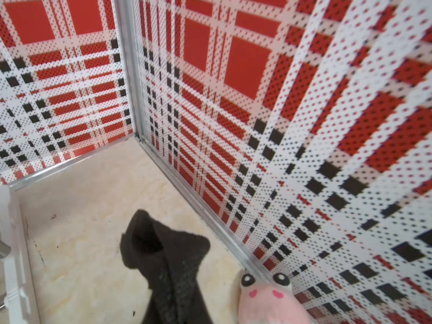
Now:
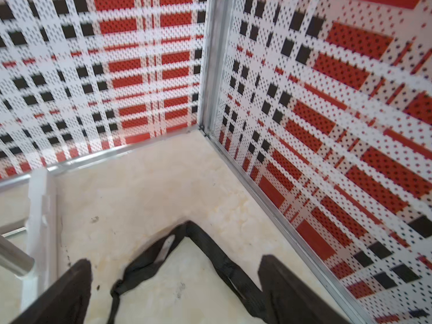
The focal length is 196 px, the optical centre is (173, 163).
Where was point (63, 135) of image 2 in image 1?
[18, 157]
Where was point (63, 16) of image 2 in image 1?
[7, 72]
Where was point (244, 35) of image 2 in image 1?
[147, 70]
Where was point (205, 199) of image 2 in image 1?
[136, 188]
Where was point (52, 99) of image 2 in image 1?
[5, 131]
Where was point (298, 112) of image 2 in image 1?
[183, 121]
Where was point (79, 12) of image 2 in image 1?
[19, 68]
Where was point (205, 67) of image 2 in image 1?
[129, 90]
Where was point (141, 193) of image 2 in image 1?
[89, 192]
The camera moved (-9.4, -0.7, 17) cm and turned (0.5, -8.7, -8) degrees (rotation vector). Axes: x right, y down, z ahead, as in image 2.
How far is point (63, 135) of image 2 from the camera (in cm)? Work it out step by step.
Match in image 1: (18, 157)
Lens distortion: small
With the camera's turn undone = (18, 157) rotated by (-0.5, 8.7, 8) degrees = (63, 142)
Disparity in y = 142 − 135 = 7 px, too small to triangulate
Estimated depth ≈ 47.1 cm
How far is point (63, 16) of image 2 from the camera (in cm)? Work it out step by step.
Match in image 1: (7, 72)
Lens distortion: small, but non-square pixels can throw off triangulation
Estimated depth ≈ 32.8 cm
